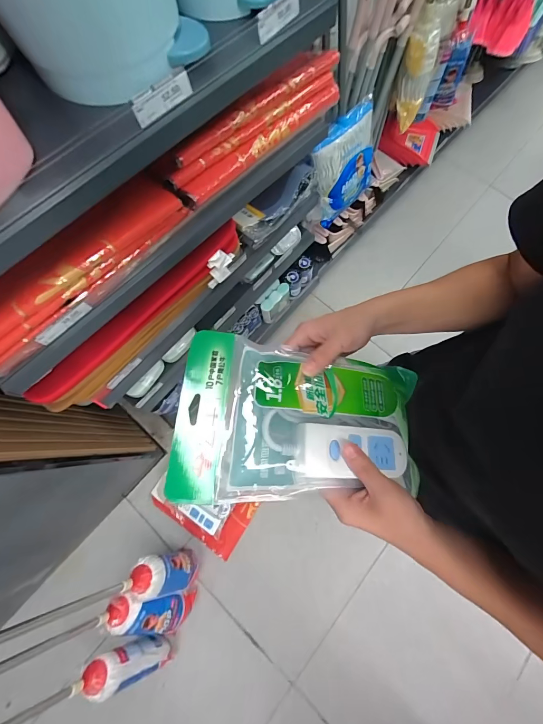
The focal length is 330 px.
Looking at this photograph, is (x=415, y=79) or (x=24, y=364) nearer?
(x=24, y=364)

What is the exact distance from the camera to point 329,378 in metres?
0.357

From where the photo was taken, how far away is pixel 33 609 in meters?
1.234

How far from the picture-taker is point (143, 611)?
1237mm

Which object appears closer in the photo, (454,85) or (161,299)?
(161,299)

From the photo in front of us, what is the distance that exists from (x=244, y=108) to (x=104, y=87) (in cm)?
25.3

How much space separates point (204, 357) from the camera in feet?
1.128

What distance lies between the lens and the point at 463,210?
179.4 cm

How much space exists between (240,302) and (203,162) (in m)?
0.620

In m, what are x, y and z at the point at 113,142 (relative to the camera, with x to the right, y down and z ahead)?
(-0.223, -0.319, 0.457)

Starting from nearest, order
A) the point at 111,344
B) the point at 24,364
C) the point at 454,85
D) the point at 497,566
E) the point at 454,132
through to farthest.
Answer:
the point at 497,566
the point at 24,364
the point at 111,344
the point at 454,85
the point at 454,132

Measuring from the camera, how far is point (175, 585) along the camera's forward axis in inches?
50.68

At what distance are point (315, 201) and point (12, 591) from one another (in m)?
1.565

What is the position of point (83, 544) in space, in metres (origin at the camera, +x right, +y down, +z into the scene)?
(-0.690, 0.665, 1.383)

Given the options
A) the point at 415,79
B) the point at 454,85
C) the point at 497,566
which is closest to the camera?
the point at 497,566

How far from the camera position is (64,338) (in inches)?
25.83

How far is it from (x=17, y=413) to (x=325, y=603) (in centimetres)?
128.4

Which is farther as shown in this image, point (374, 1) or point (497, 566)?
point (374, 1)

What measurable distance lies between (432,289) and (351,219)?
120.9cm

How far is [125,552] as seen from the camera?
1420mm

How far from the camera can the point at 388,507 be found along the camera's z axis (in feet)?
1.057

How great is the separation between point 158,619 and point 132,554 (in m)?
0.258

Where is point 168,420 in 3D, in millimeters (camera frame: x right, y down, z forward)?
(-412, 222, 1427)
